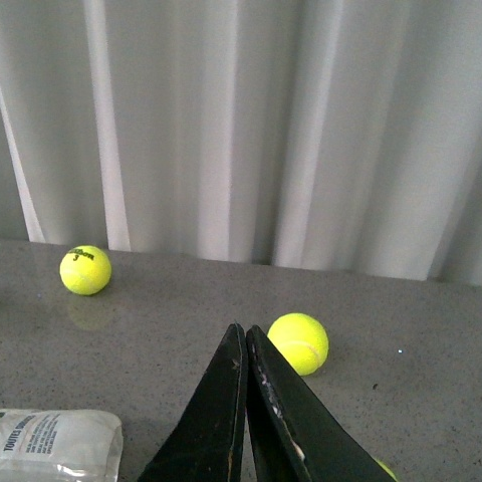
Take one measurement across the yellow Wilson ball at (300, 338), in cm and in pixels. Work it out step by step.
Physical size ≈ 6.4 cm
Endpoints: (282, 316), (322, 364)
Size in the image = sqrt((322 - 282)^2 + (364 - 316)^2) = 62 px
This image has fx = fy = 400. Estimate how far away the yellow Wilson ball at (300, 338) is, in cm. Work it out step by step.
Distance = focal length * physical size / size in the image = 400 * 6.4 / 62 = 41.3 cm
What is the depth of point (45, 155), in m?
0.621
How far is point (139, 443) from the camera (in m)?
0.377
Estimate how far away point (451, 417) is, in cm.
41.1
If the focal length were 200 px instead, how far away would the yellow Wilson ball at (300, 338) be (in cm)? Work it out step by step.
Distance = focal length * physical size / size in the image = 200 * 6.4 / 62 = 20.6 cm
